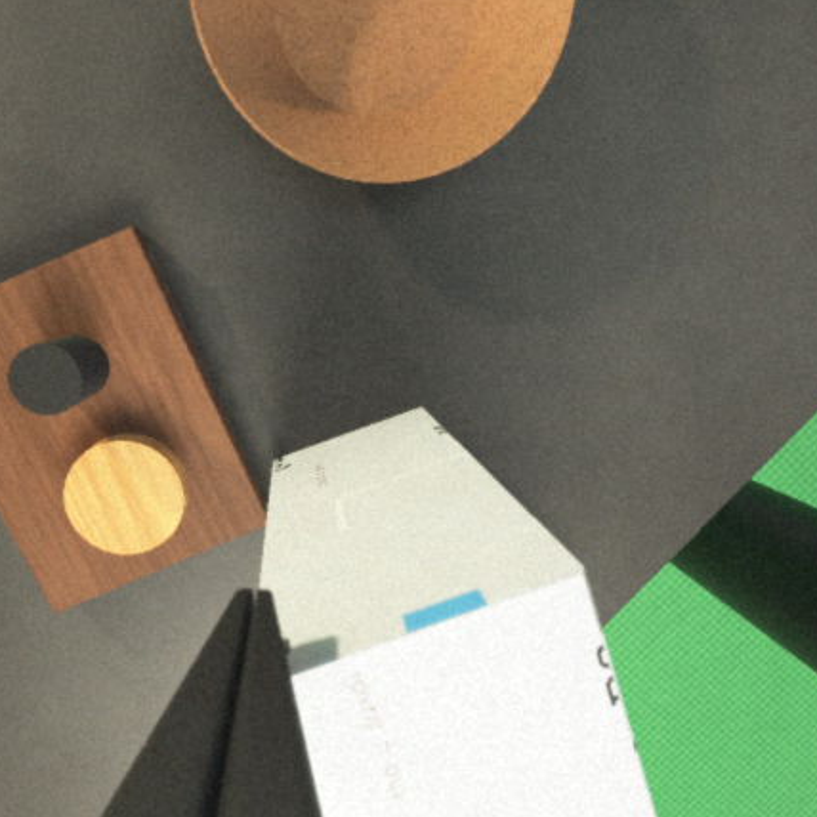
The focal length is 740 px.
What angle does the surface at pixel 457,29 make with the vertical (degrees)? 90°
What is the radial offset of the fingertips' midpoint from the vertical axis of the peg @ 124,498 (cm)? 5.5cm
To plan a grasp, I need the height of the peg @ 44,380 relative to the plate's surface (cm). 3.6cm
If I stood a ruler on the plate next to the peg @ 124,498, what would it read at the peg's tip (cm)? 1.2cm
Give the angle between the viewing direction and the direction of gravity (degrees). 13°
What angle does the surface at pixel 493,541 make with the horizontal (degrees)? 90°
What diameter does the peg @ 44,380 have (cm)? 2.2cm
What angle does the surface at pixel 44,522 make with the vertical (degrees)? 90°
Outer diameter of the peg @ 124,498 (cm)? 4.1cm
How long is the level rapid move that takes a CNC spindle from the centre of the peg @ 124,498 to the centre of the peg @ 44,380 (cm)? 4.7cm
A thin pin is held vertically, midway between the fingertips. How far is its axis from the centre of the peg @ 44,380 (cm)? 7.3cm
